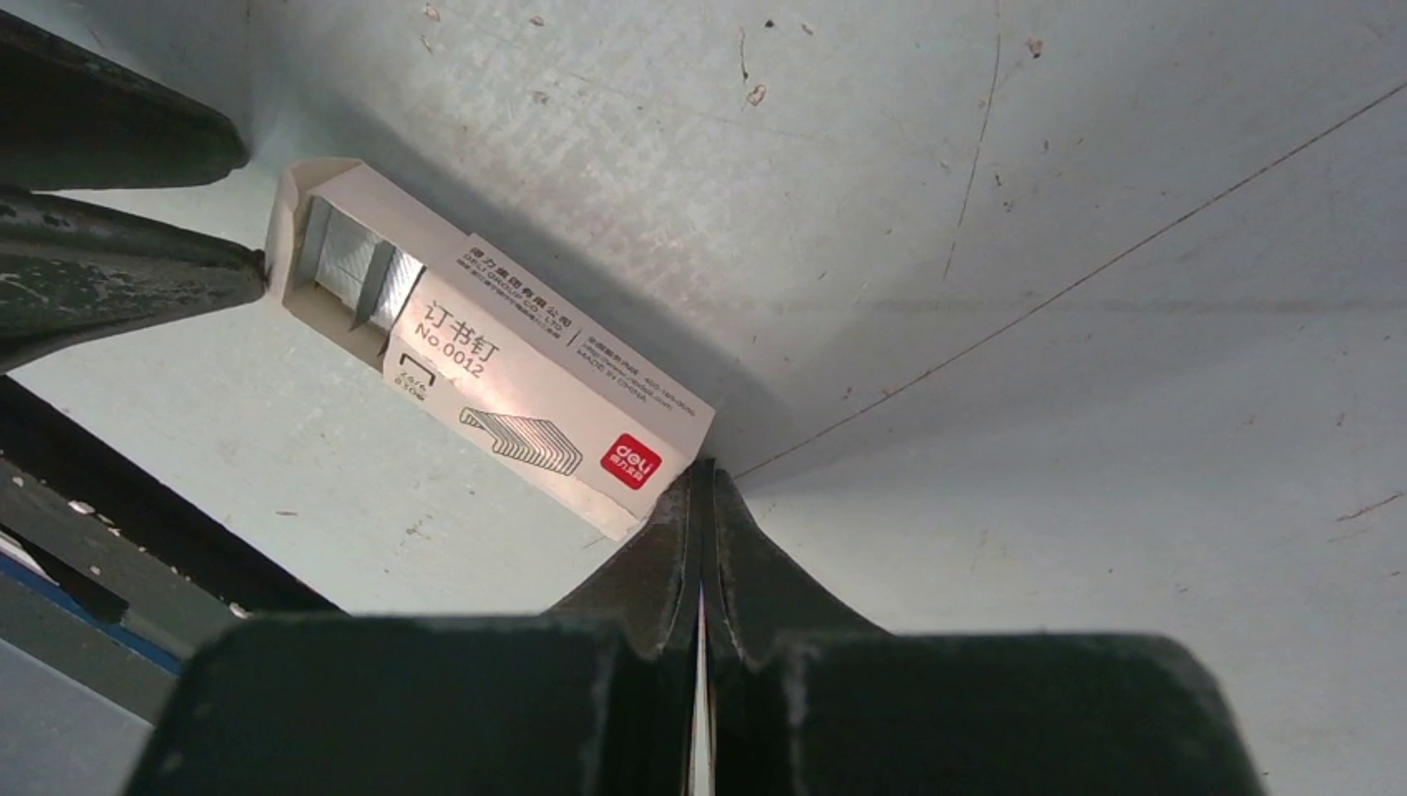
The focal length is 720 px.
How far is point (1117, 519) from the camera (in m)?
0.13
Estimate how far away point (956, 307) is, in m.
0.12
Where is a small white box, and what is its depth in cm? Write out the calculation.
Location: (402, 286)
Endpoints: (278, 197), (670, 481)
Apparent size = √((670 − 278)² + (481 − 197)²) = 484 px
Actual size ≈ 7.8 cm
Depth = focal length × actual size ÷ apparent size = 720 × 7.8 ÷ 484 = 11.6 cm
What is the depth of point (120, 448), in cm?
19.0
